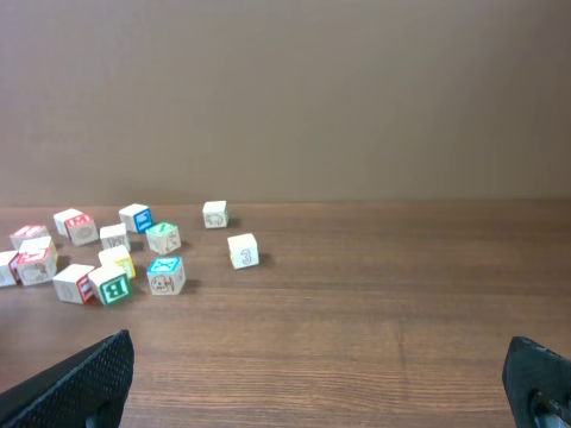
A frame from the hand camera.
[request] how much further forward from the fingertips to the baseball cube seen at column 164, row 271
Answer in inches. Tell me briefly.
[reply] About 10.8 inches along the axis.
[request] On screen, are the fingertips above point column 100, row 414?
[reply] Yes.
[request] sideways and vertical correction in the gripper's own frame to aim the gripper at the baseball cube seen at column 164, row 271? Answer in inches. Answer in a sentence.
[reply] It's 6.5 inches left and 6.1 inches down in the gripper's frame.
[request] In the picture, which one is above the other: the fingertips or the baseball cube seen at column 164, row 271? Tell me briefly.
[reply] In the picture, the baseball cube seen at column 164, row 271 is above the fingertips.
